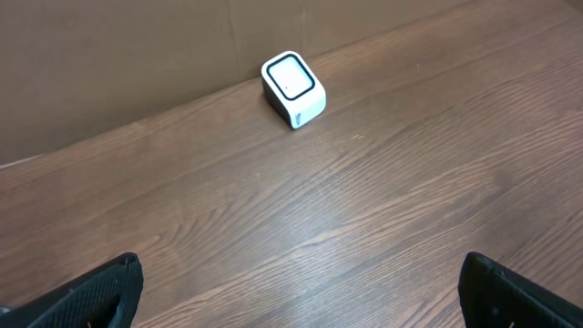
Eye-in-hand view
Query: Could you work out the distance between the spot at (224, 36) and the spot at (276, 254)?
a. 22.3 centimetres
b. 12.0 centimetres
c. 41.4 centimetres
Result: c
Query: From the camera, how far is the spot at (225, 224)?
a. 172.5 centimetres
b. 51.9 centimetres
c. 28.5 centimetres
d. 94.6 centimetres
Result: b
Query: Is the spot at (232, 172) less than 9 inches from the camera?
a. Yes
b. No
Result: b
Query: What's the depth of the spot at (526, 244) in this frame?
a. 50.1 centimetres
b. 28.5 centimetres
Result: a
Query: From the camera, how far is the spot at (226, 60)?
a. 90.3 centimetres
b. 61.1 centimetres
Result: b
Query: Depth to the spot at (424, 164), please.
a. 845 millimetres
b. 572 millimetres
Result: b
